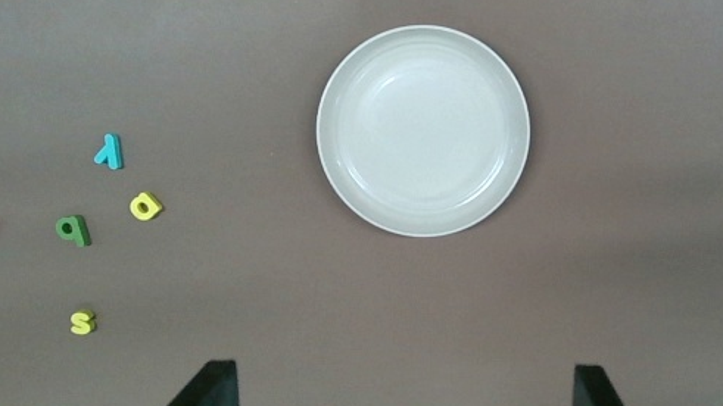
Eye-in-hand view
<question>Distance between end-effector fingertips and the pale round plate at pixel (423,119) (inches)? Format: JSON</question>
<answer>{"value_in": 15.8}</answer>
